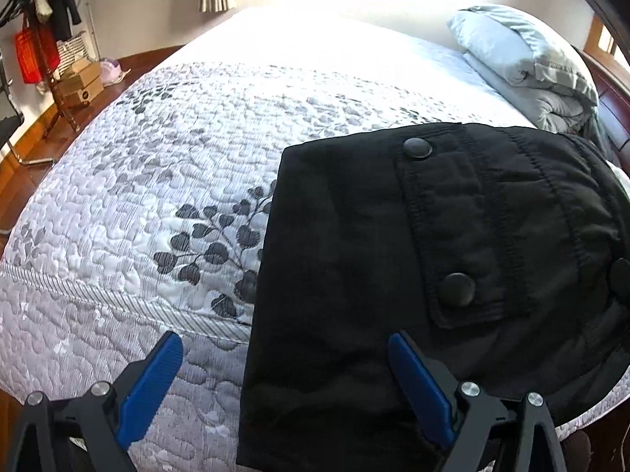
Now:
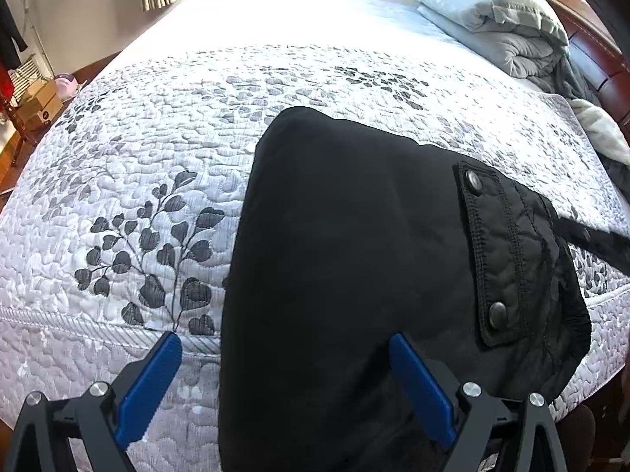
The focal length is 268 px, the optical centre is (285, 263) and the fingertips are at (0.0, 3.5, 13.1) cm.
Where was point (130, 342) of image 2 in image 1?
[219, 334]
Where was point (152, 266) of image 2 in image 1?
[252, 263]
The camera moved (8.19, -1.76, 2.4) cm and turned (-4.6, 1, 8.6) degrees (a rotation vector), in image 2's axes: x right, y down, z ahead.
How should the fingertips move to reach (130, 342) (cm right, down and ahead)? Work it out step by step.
Match in image 1: (219, 334)
Lens distortion: too large to triangulate
Depth by eye: about 19.3 cm
Right of the camera: about -13.2 cm
Down from the camera: about 6.8 cm
From the fingertips = (right, down, depth) - fingertips = (-13.2, 6.8, 19.3) - (0.0, 3.5, 13.1) = (-13.2, 3.3, 6.2) cm
Between the fingers? no
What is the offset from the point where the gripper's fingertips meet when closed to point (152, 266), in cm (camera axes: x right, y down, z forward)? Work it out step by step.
Match in image 1: (252, 263)
Lens distortion: too large to triangulate
Depth by eye: about 21.6 cm
Right of the camera: about -11.8 cm
Down from the camera: about 0.3 cm
From the fingertips = (right, down, depth) - fingertips = (-11.8, 0.3, 21.6) - (0.0, 3.5, 13.1) = (-11.8, -3.2, 8.5) cm
Between the fingers? no
